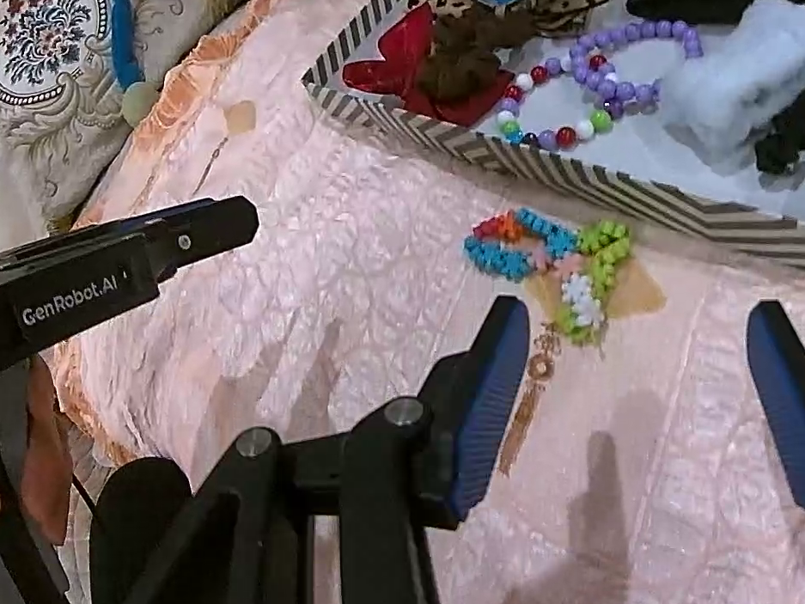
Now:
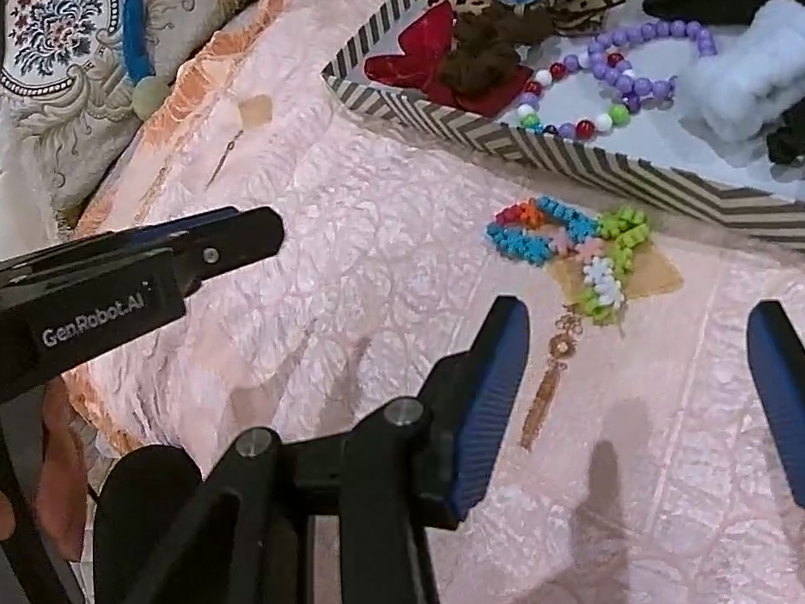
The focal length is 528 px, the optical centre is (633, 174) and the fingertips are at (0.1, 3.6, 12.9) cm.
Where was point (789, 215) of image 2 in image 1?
[777, 231]
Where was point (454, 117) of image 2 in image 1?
[431, 125]
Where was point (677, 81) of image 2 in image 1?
[661, 84]
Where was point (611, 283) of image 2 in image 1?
[590, 303]
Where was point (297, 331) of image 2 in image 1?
[278, 347]
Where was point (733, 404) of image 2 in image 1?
[717, 430]
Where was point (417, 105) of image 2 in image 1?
[394, 113]
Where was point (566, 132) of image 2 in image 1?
[545, 141]
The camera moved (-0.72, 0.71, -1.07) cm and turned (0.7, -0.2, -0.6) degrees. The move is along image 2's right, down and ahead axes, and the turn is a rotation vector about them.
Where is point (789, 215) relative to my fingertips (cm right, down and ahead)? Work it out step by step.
In image 1: (777, 231)
Lens distortion: small
Without the rotation = (777, 231) rotated by (-0.7, 0.2, 0.6) degrees = (779, 239)
Parallax in y = 239 - 215 = 24 px
Pixels from centre = 239 - 174 = 65 px
Depth = (focal length * move down - pixels from centre * move ahead) / parallax = (528 * 0.71 - 65 * (-1.07)) / 24 = (374.88 - (-69.55)) / 24 = 444.43 / 24 = 18.5 cm
Right of the camera ≈ 5.7 cm
Down from the camera ≈ 1.5 cm
Offset = (right, down, depth) - fingertips = (5.7, 1.5, 18.5) - (0.1, 3.6, 12.9) = (5.6, -2.1, 5.6) cm
Between the fingers? no
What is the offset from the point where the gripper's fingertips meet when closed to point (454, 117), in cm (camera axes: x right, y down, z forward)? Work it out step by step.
In image 1: (431, 125)
Lens distortion: too large to triangulate
Depth ≈ 24.8 cm
Right of the camera ≈ -8.8 cm
Down from the camera ≈ -2.8 cm
Offset = (right, down, depth) - fingertips = (-8.8, -2.8, 24.8) - (0.1, 3.6, 12.9) = (-8.9, -6.4, 11.9) cm
Between the fingers? no
